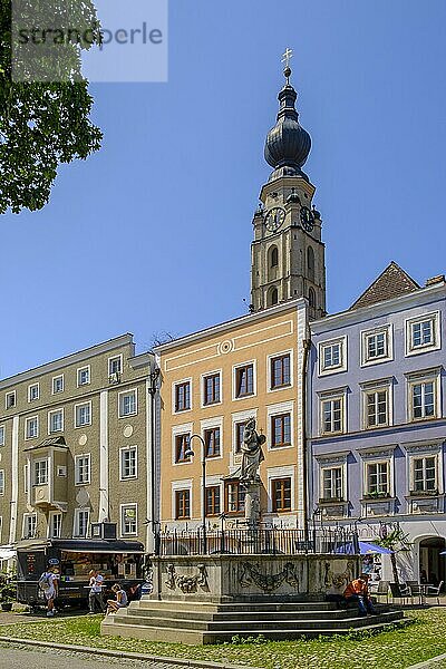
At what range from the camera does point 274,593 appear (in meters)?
24.5

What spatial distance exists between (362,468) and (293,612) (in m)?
16.7

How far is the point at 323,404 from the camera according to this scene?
138 feet

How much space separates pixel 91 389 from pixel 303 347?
1583 cm

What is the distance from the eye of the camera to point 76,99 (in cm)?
1127

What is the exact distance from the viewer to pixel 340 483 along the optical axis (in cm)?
4047

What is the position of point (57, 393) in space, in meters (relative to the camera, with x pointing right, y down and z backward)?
(-10.17, 3.60, -56.59)

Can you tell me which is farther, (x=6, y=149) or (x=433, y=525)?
(x=433, y=525)

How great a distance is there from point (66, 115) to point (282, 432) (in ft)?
109

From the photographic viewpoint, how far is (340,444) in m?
40.8

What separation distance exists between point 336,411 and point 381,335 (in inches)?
160

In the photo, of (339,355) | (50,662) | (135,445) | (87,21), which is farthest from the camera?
(135,445)

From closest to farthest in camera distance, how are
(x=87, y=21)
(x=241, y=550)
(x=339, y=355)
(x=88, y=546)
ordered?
(x=87, y=21)
(x=241, y=550)
(x=88, y=546)
(x=339, y=355)

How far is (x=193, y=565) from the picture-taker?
24719mm

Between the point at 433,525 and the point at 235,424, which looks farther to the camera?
the point at 235,424

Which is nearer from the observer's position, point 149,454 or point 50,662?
point 50,662

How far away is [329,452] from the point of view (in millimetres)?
41125

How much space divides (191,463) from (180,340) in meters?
6.72

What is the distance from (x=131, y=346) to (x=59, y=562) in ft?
64.4

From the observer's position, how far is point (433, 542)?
3775 centimetres

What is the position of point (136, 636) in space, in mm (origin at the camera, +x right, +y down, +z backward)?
(-2197, 7667, -23422)

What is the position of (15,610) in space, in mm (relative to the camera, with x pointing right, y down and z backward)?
(-7631, 10127, -33812)

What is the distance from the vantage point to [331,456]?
41.0 metres
